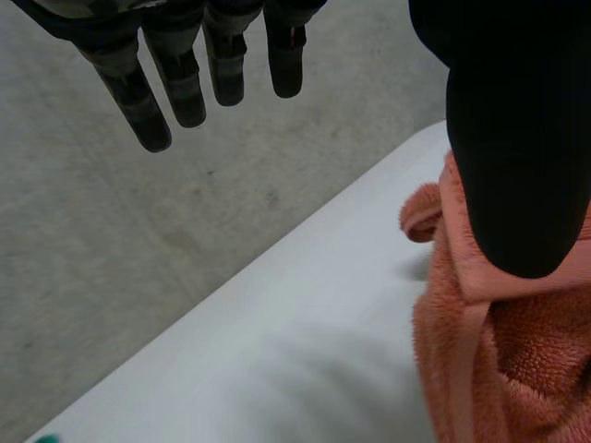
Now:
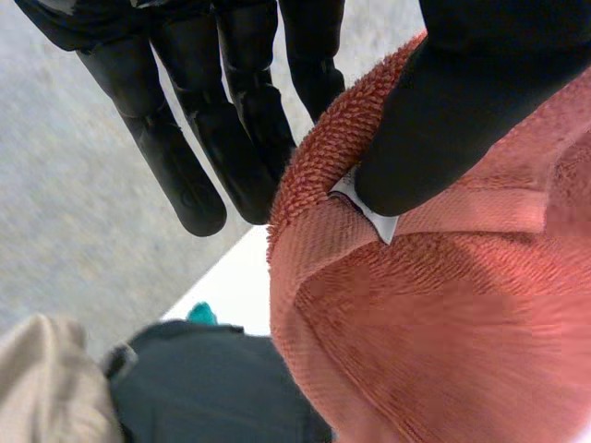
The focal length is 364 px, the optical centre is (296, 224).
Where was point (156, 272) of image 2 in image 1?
[19, 381]
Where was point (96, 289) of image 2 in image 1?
out of view
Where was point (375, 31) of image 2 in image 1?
[334, 123]
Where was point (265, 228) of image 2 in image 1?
[182, 328]
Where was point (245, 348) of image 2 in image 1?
out of view
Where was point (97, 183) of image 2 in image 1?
out of view
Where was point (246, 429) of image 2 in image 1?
out of view
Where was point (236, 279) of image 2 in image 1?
[120, 398]
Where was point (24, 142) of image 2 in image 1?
out of view
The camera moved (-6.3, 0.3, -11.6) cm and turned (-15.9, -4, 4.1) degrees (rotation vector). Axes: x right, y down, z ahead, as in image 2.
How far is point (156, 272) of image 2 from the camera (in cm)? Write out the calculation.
Match in image 1: (19, 381)
Lens distortion: small
With the camera's turn undone = (19, 381) rotated by (15.9, 4, -4.1) degrees = (83, 283)
Parallax in x = 83 - 156 = -73 px
Pixels from centre = 83 - 296 = -213 px
Depth = (focal length · move right - pixels from centre · move ahead) / parallax = (364 · (-6.3) - (-213) · (-11.6)) / (-73) = (-2293.2 - 2470.8) / (-73) = -4764 / (-73) = 65.3 cm
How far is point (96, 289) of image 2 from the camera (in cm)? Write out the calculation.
Match in image 1: out of view, so can't triangulate
Depth by eye ≈ 61.0 cm
